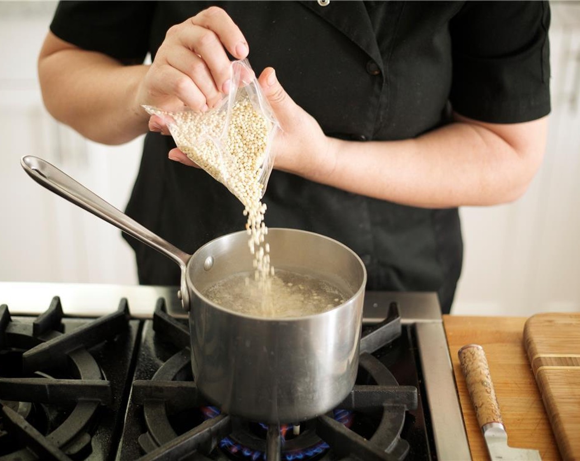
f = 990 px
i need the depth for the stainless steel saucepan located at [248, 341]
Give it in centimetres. 87.0
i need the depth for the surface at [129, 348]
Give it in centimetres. 107.2
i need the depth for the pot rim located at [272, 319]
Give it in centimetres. 85.4
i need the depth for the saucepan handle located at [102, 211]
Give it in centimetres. 94.1
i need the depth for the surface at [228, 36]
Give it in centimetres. 96.2
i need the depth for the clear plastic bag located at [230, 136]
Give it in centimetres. 105.5
